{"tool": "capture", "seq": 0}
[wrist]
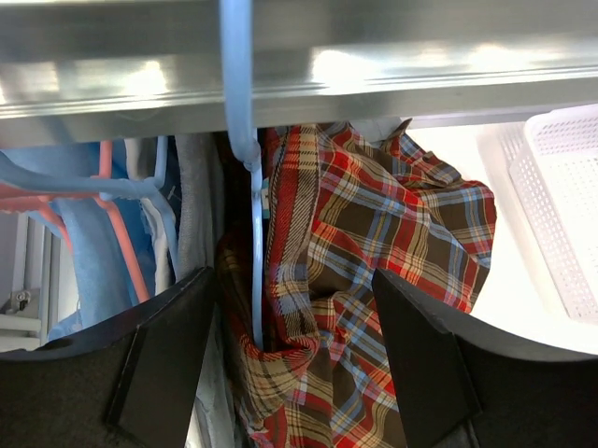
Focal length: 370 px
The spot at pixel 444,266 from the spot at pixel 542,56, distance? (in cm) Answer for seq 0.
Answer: 43.2cm
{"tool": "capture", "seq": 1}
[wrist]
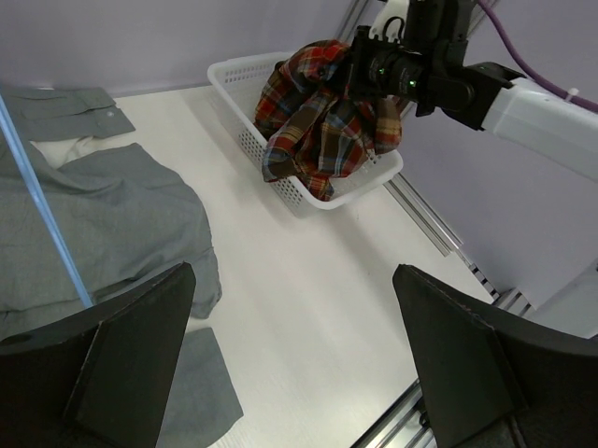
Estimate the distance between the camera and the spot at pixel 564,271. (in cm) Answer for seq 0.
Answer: 52.4cm
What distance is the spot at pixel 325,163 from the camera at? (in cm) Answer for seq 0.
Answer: 41.6cm
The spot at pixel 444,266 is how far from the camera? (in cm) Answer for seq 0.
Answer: 47.0cm
